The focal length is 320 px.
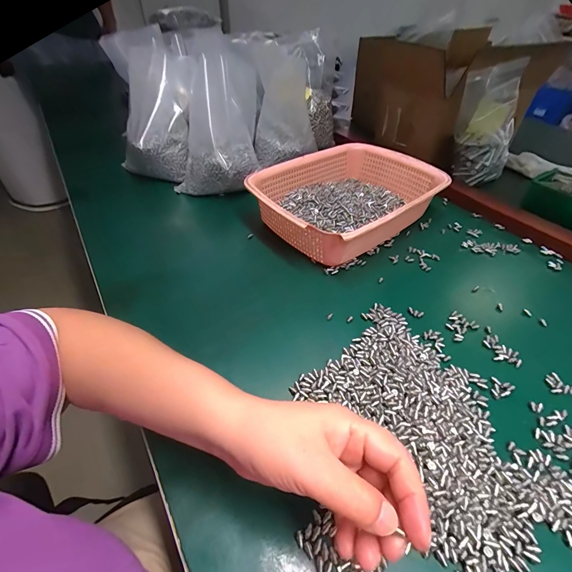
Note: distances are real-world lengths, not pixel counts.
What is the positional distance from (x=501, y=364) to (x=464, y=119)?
0.48 m

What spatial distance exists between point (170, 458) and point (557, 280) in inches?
21.11

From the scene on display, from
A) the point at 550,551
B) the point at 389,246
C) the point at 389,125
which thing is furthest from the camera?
the point at 389,125

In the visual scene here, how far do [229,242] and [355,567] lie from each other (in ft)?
1.73

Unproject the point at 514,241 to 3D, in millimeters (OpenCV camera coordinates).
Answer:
(369, -72, 517)

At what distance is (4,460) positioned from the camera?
214mm

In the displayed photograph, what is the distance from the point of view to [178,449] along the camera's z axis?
10.88 inches

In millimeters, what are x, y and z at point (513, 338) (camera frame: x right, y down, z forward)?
(265, 62, 373)

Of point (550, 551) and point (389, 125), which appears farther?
point (389, 125)

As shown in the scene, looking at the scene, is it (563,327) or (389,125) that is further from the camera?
(389,125)

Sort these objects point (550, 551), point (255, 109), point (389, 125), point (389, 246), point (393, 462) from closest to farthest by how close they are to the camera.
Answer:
1. point (393, 462)
2. point (550, 551)
3. point (389, 246)
4. point (255, 109)
5. point (389, 125)

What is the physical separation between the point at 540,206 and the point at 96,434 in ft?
2.85

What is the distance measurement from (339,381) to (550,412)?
0.20m

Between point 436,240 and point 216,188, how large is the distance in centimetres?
38.6

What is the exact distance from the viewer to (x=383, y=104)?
2.247 ft

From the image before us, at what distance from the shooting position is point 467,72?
0.53 m

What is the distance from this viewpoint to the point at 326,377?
0.33 meters

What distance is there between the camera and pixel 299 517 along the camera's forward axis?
24.3 cm

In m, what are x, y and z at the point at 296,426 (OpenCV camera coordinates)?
(0.006, 0.084, 0.191)

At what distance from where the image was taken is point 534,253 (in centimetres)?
49.4

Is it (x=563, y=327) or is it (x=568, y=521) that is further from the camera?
(x=563, y=327)

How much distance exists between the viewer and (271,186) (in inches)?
20.73

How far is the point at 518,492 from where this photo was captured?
255 millimetres
